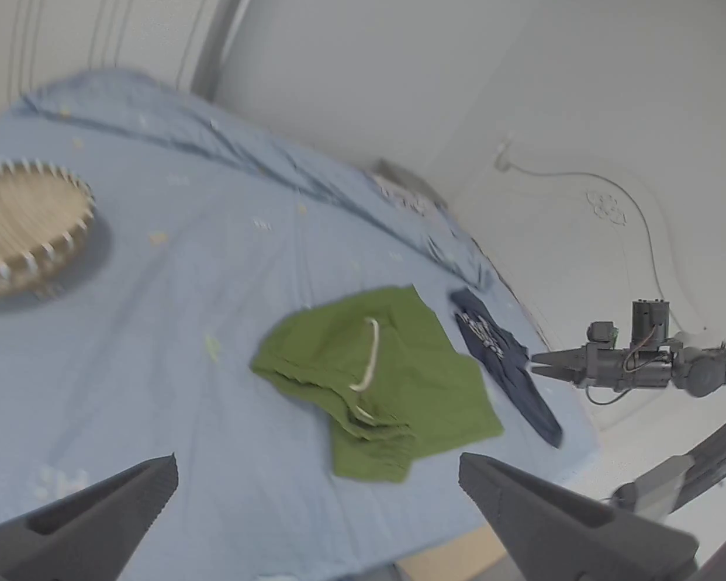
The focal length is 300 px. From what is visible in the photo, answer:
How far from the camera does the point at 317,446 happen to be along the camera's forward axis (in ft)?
1.126

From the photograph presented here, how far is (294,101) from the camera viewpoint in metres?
1.612

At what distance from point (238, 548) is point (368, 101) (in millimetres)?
2089

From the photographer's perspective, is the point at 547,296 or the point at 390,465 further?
the point at 547,296

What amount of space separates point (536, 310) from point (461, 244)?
1.710 feet

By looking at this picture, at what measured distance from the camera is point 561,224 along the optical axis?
1.245m

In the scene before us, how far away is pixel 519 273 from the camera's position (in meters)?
1.381

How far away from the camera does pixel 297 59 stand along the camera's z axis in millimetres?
1452

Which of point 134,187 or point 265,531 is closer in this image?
point 265,531

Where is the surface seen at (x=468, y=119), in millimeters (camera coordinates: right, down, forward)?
(748, -1161, 1919)

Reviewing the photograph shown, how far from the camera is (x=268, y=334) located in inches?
16.81

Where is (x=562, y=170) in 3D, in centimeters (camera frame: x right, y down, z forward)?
(94.5, -55.9, 127.2)

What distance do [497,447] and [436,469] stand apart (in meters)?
0.193

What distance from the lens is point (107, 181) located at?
456 millimetres

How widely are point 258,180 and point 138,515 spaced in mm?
858

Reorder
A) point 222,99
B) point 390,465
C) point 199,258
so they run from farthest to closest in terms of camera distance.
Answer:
point 222,99 > point 199,258 > point 390,465

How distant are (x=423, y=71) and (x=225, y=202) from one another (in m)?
1.743

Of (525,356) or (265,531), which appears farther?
(525,356)

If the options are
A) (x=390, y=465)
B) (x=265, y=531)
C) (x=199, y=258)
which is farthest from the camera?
(x=199, y=258)

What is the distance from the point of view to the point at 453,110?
6.316 ft

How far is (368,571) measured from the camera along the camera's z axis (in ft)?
0.873

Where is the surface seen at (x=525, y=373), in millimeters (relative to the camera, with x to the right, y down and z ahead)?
(459, 221, 791)

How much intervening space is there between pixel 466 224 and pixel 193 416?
1.718m
